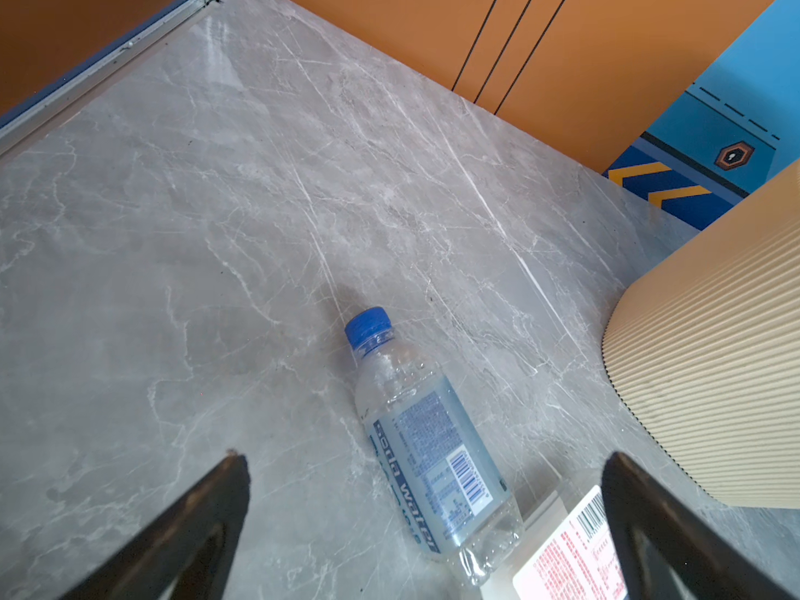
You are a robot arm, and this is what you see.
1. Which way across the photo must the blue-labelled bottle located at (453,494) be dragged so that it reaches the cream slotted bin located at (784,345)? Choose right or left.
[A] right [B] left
[A]
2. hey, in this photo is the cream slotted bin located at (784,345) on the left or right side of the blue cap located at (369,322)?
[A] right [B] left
[A]
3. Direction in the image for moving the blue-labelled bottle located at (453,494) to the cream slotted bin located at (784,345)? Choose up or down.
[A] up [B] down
[A]
